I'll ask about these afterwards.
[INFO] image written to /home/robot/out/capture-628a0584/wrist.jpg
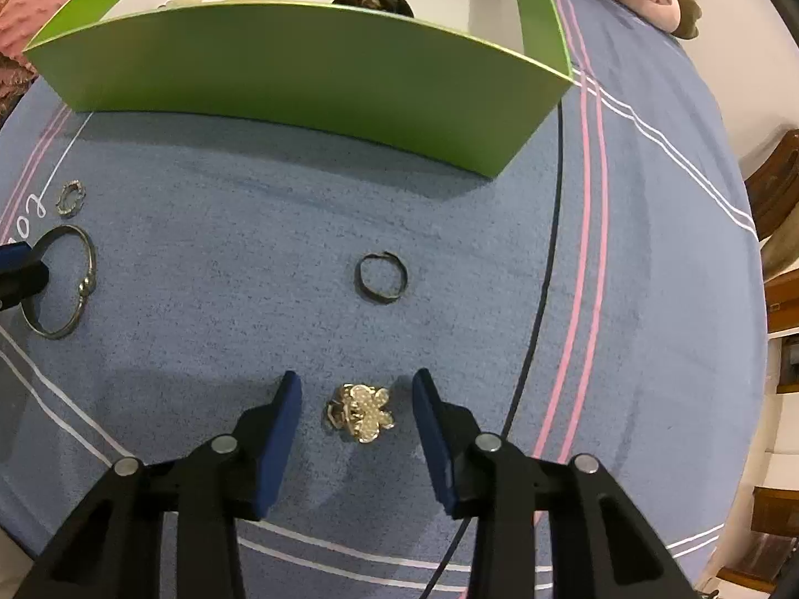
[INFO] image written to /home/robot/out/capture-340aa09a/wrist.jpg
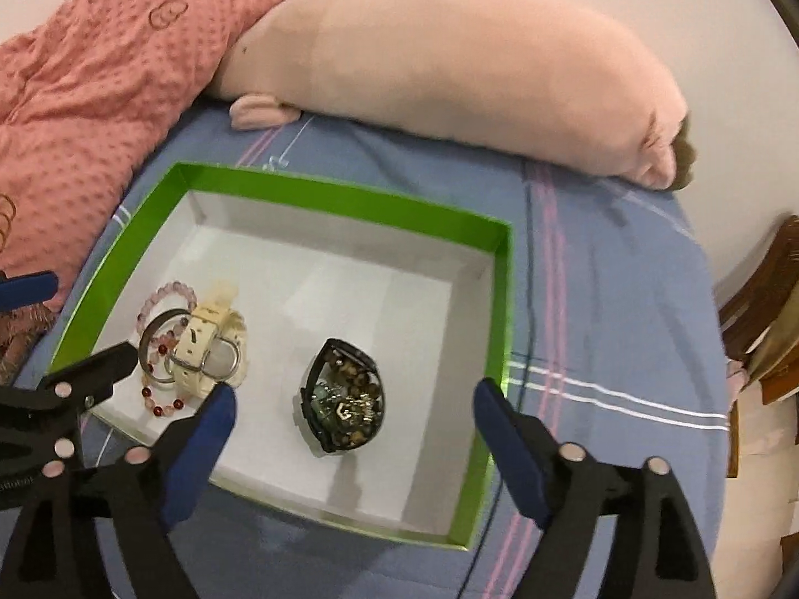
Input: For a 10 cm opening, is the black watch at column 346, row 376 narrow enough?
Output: Yes.
